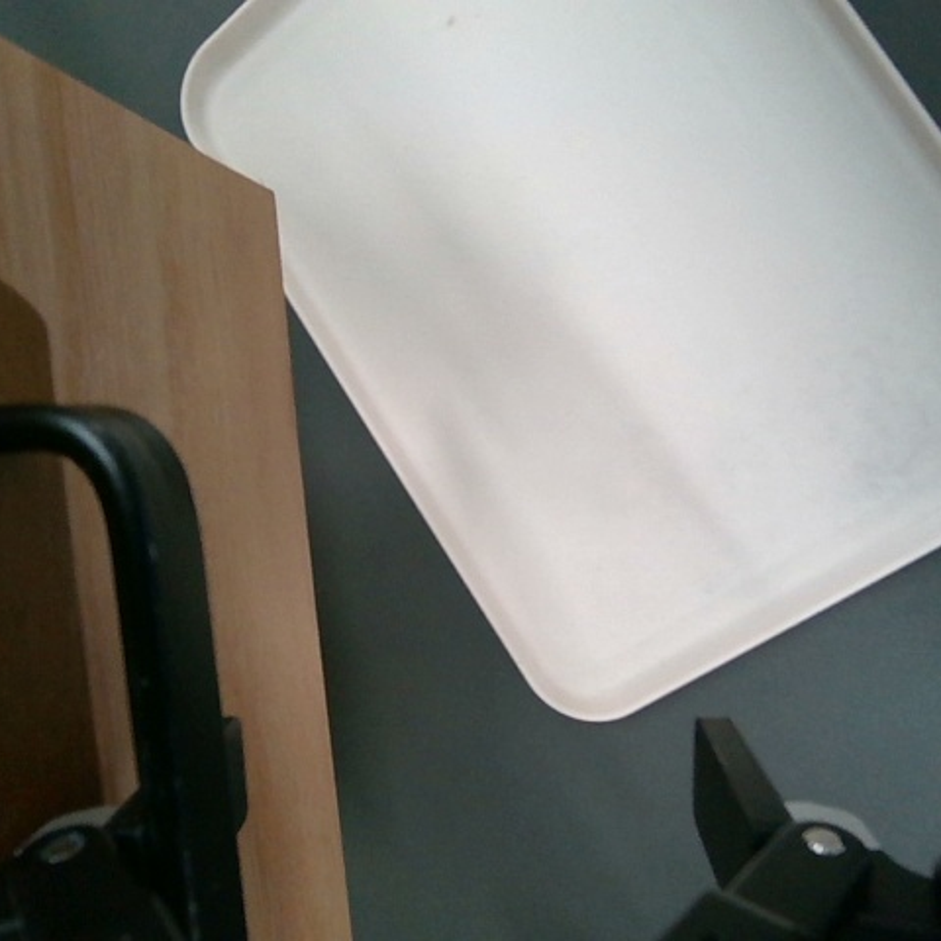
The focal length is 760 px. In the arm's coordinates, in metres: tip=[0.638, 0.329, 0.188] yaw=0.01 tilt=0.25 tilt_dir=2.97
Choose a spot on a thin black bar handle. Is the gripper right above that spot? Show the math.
Thin black bar handle: at (149, 589)
Going straight down, the gripper lands at: (601, 547)
Gap right in the image ≈ -0.024 m
Gap up in the image ≈ 0.042 m (measured parallel to the ground, though from here the point appears below the landing spot)
Image right, in the arm's axes = (cos(yaw), sin(yaw)) = (cos(0.01), sin(0.01)) = (1.000, 0.010)
Image up, in the arm's axes = (-sin(yaw), cos(yaw)) = (-0.010, 1.000)
Move = gap right × image right + gap up × image up = -0.024 × (1.000, 0.010) + 0.042 × (-0.010, 1.000) = (-0.024, 0.042) m
Goal = tip + move = (0.638, 0.329) + (-0.024, 0.042) = (0.614, 0.371) m
Distance to move = √((-0.024)² + 0.042²) = 0.048 m
Lined up (within 0.02 m)? 0.048 ≥ 0.02, so no
